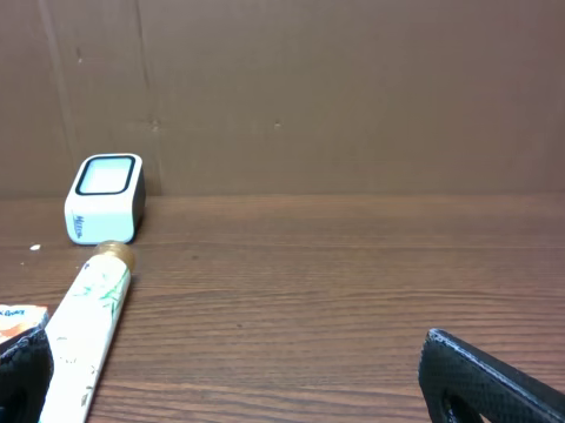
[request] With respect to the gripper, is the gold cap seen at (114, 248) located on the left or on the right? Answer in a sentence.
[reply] The side of the gripper that the gold cap seen at (114, 248) is on is the left.
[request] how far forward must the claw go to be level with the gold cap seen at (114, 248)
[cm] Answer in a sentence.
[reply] Only counting the approach direction, the gold cap seen at (114, 248) is forward of the fingertip plane by 29.4 cm.
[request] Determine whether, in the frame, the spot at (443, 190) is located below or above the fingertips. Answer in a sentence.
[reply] The spot at (443, 190) appears above the fingertips in the frame.
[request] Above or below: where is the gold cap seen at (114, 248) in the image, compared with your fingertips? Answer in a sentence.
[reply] The gold cap seen at (114, 248) appears above the fingertips in the image.
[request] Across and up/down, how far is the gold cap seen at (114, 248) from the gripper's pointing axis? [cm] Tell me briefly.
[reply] Shift 13.3 cm to the left and 14.4 cm down.
